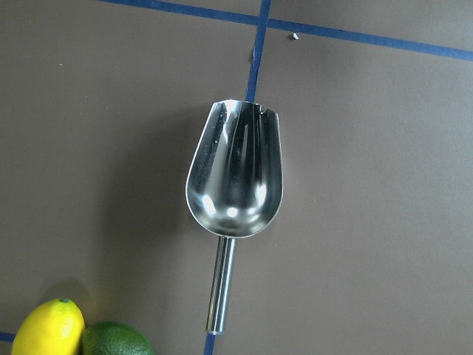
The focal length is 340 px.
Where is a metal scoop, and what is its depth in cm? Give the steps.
Pixel: (233, 185)
Endpoints: (194, 217), (273, 217)
Size in the image = 273 - 194 = 79 px
Physical size ≈ 8.0 cm
Distance from the camera = focal length × physical size / size in the image = 340 × 8.0 / 79 = 34.4 cm
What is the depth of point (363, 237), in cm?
38.9
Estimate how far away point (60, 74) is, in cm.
38.5
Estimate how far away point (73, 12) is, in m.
0.383
